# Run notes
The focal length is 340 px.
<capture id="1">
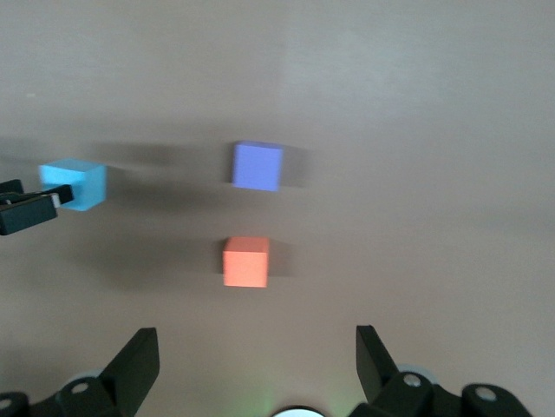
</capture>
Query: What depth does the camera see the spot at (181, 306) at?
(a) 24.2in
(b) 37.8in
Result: (a) 24.2in
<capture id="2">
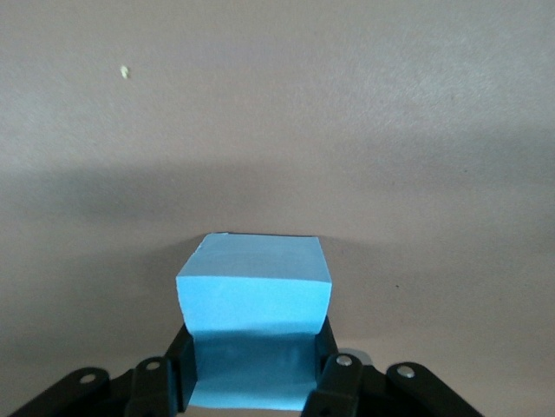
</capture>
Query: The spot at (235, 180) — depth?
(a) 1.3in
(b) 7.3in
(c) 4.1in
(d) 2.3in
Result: (b) 7.3in
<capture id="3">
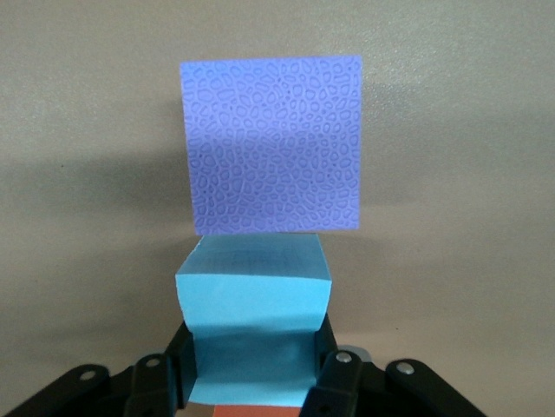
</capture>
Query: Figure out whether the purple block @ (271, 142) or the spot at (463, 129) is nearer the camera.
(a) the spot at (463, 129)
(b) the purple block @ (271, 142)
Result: (b) the purple block @ (271, 142)
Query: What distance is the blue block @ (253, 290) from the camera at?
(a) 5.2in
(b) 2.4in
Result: (a) 5.2in
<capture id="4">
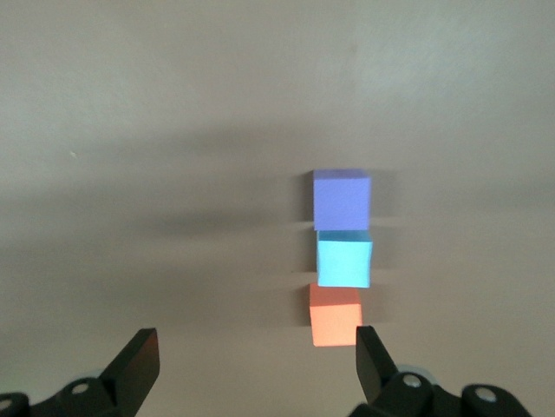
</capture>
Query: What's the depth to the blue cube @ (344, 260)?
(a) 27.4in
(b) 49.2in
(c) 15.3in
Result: (c) 15.3in
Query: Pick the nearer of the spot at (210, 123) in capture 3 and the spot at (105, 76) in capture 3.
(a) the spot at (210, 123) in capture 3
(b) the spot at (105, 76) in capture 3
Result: (a) the spot at (210, 123) in capture 3
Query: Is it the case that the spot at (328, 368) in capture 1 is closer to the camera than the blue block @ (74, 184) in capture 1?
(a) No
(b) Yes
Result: (a) No
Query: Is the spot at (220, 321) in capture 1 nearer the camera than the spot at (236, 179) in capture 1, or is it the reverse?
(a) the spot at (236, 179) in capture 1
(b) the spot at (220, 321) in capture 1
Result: (a) the spot at (236, 179) in capture 1
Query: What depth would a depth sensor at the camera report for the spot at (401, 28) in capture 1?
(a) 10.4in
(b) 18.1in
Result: (b) 18.1in
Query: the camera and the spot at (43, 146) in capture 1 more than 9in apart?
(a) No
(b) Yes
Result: (b) Yes
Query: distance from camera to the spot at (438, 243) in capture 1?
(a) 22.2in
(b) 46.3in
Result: (a) 22.2in
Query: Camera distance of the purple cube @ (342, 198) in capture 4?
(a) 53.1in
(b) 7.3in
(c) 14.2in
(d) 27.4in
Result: (c) 14.2in
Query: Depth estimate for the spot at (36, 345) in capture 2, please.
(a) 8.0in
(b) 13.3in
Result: (a) 8.0in
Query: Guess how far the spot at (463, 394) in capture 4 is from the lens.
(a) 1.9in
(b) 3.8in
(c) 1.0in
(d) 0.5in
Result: (b) 3.8in
